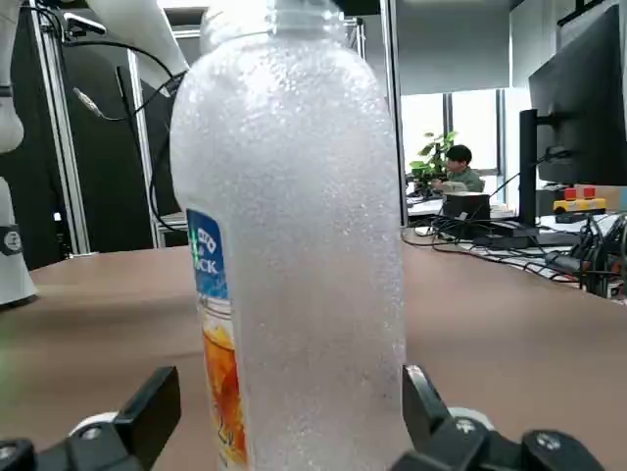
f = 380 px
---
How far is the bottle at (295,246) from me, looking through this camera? 11.6 cm
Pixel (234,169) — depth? 11.1 cm
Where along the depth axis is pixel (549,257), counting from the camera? 69.2 cm
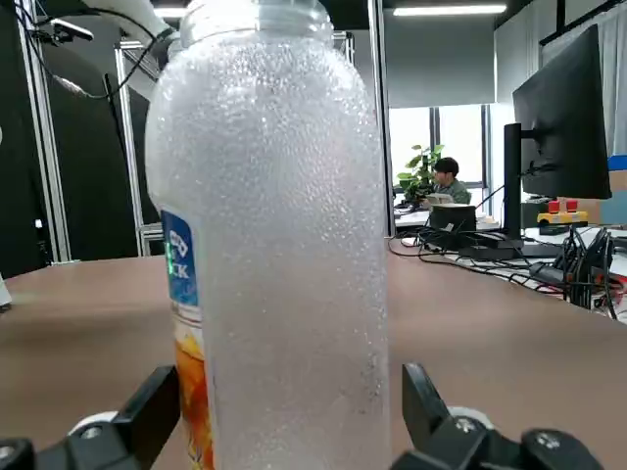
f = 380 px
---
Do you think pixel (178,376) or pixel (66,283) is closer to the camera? pixel (178,376)
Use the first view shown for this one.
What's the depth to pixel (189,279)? 80.8 cm
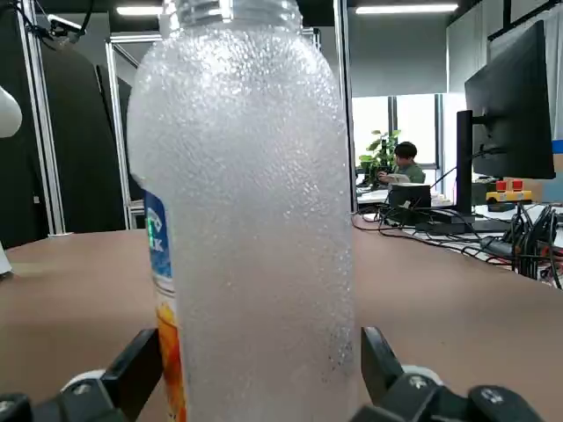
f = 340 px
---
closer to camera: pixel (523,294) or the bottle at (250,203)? the bottle at (250,203)
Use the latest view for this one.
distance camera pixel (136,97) 11.3 cm
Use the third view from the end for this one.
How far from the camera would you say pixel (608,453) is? 23.5 cm
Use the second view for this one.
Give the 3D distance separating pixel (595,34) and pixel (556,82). 13.6 cm
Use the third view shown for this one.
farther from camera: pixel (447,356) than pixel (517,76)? no
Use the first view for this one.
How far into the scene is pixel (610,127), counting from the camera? 69.1 cm
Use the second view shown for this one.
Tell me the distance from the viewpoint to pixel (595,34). 68.4 cm
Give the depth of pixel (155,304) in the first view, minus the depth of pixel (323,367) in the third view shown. 51.7 cm
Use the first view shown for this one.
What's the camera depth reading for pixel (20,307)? 68.6 cm
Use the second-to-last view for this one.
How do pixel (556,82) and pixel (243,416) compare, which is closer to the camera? pixel (243,416)
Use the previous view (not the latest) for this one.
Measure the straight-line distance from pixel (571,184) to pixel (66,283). 116.9 cm
